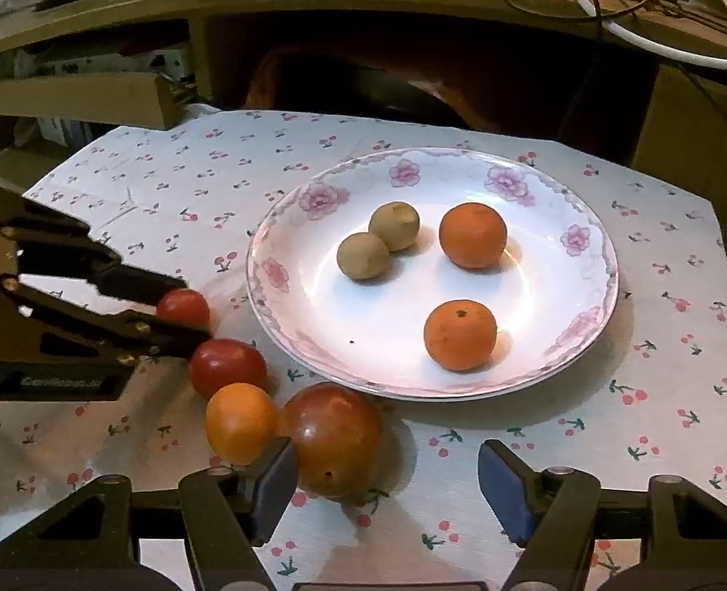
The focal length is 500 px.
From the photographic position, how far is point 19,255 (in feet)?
0.602

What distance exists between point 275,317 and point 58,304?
9.3 cm

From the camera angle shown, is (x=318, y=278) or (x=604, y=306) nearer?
(x=604, y=306)

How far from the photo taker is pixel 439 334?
0.201 m

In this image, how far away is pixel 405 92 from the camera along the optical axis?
445mm

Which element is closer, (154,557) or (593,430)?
(154,557)

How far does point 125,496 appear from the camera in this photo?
76mm

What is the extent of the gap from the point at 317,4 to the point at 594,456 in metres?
0.372

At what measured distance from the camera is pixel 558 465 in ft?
0.586

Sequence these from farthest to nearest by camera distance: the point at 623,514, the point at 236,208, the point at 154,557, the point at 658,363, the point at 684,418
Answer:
the point at 236,208
the point at 658,363
the point at 684,418
the point at 154,557
the point at 623,514

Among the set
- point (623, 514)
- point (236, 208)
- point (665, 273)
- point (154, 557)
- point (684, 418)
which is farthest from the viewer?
point (236, 208)

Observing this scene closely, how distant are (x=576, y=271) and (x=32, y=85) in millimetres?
677

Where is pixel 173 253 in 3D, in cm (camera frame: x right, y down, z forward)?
(-12.0, -2.8, 29.7)

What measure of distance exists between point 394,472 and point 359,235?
0.389 ft

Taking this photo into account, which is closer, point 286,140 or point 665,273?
point 665,273

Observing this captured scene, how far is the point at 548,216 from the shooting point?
26.0 cm

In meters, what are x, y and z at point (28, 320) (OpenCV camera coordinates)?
(-0.120, 0.007, 0.148)

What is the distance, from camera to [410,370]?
0.693ft

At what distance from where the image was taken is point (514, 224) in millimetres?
271

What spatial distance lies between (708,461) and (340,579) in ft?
0.532

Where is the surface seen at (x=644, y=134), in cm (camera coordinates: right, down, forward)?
(20.5, -12.3, 31.0)

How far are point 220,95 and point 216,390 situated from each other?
361 millimetres

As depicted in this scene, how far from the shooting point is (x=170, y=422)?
0.693 ft
